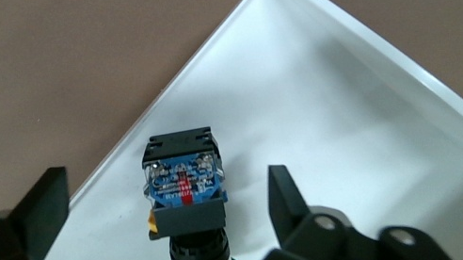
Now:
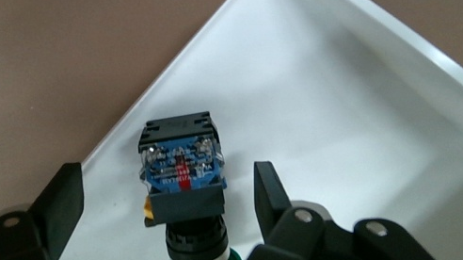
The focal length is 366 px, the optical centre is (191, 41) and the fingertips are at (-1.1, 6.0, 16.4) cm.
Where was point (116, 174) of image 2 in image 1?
[121, 187]
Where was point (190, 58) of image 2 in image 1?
[191, 76]
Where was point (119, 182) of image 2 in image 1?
[125, 195]
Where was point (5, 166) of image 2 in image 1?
[12, 176]
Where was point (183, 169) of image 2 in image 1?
[185, 184]
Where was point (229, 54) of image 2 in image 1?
[228, 71]
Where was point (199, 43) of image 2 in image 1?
[199, 62]
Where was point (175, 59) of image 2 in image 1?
[176, 78]
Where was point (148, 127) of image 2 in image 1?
[151, 143]
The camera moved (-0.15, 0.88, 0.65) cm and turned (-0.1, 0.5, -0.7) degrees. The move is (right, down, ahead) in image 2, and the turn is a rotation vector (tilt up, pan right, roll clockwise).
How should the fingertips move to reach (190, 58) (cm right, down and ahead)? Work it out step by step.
In image 1: (191, 76)
Lens distortion: small
With the camera's turn undone = (191, 76) rotated by (0.1, -0.5, 0.7) degrees = (187, 75)
Disparity in y = 75 − 58 = 17 px
Pixels from centre = 75 − 41 = 34 px
Depth = (focal length × move down − pixels from centre × move ahead) ÷ disparity = (366 × 0.88 − 34 × 0.65) ÷ 17 = (322.08 − 22.1) ÷ 17 = 299.98 ÷ 17 = 17.6 cm
Right of the camera = (x − centre x) × depth ÷ focal length = (190 − 191) × 17.6 ÷ 366 = 0.0 cm
Down from the camera = (y − centre y) × depth ÷ focal length = (58 − 41) × 17.6 ÷ 366 = 0.8 cm
From the fingertips = (right, down, depth) − fingertips = (0.0, 0.8, 17.6) − (-1.1, 6.0, 16.4) = (1.1, -5.2, 1.2) cm
Is that point where the fingertips would close? no
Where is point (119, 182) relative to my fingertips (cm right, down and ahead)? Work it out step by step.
In image 1: (125, 195)
Lens distortion: small
With the camera's turn undone = (125, 195) rotated by (0.1, -0.5, 0.7) degrees = (120, 194)
Disparity in y = 194 − 182 = 12 px
Pixels from centre = 194 − 41 = 153 px
Depth = (focal length × move down − pixels from centre × move ahead) ÷ disparity = (366 × 0.88 − 153 × 0.65) ÷ 12 = (322.08 − 99.45) ÷ 12 = 222.63 ÷ 12 = 18.6 cm
Right of the camera = (x − centre x) × depth ÷ focal length = (119 − 191) × 18.6 ÷ 366 = -3.7 cm
Down from the camera = (y − centre y) × depth ÷ focal length = (182 − 41) × 18.6 ÷ 366 = 7.2 cm
From the fingertips = (right, down, depth) − fingertips = (-3.7, 7.2, 18.6) − (-1.1, 6.0, 16.4) = (-2.6, 1.2, 2.2) cm
Is that point where the fingertips would close? no
